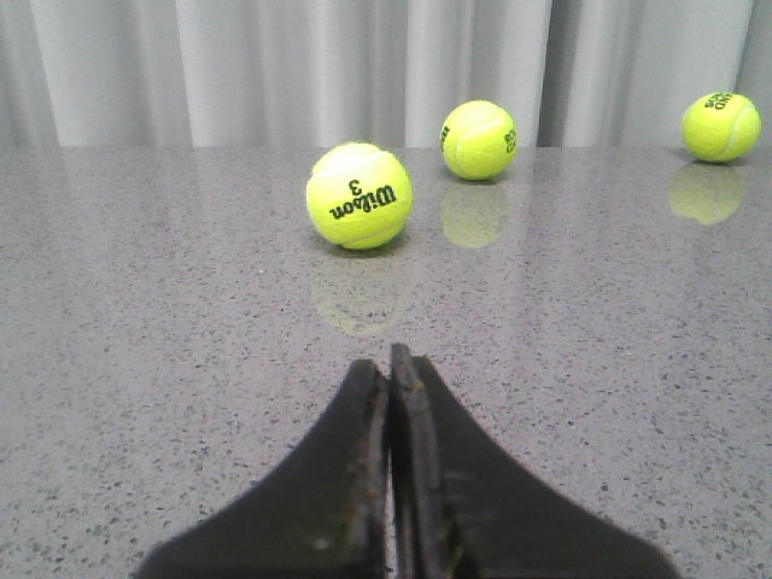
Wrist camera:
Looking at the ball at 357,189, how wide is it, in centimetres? 6.4 centimetres.
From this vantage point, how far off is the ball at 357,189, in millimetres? 349 millimetres.
